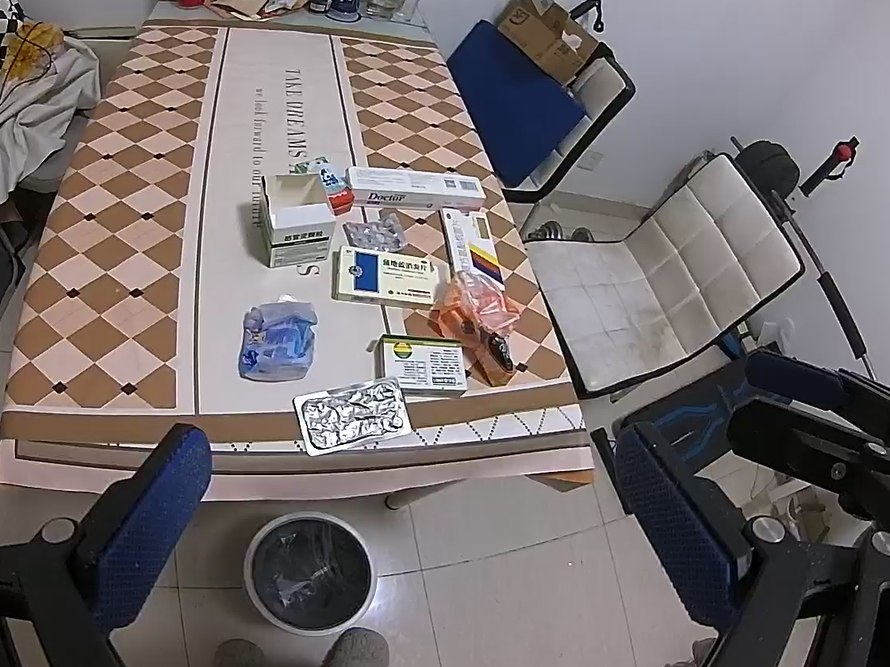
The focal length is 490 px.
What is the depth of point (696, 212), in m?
1.141
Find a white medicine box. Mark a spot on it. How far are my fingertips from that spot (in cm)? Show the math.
Where the fingertips would meet: pixel (414, 409), depth ≈ 13.1 cm
White medicine box: pixel (296, 205), depth ≈ 56.4 cm
Ahead = object depth − fingertip depth = 56.4 − 13.1 = 43.3 cm
Right of the fingertips ≈ -14.1 cm
Down from the fingertips ≈ -12.7 cm
Distance = √(ahead² + right² + down²) = √(43.3² + (-14.1)² + (-12.7)²) = 47.3 cm
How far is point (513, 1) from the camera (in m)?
1.226
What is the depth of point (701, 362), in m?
1.818
